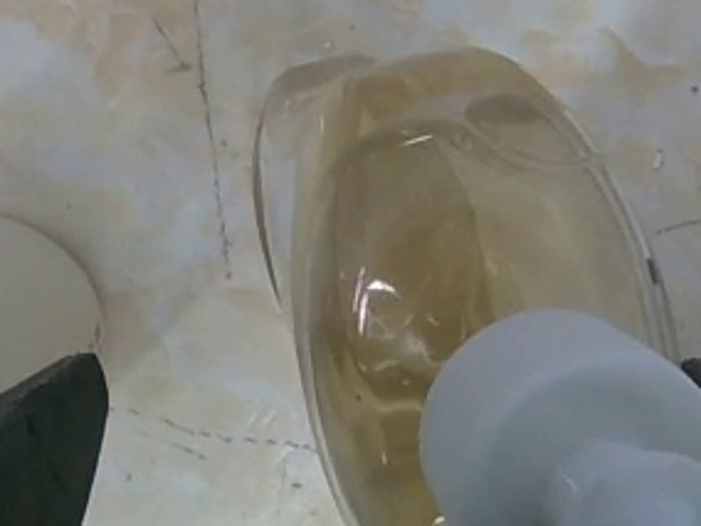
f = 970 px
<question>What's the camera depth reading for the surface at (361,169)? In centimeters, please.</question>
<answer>11.9 cm</answer>
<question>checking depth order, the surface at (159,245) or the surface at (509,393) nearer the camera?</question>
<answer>the surface at (509,393)</answer>
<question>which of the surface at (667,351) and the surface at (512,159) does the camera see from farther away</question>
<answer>the surface at (667,351)</answer>
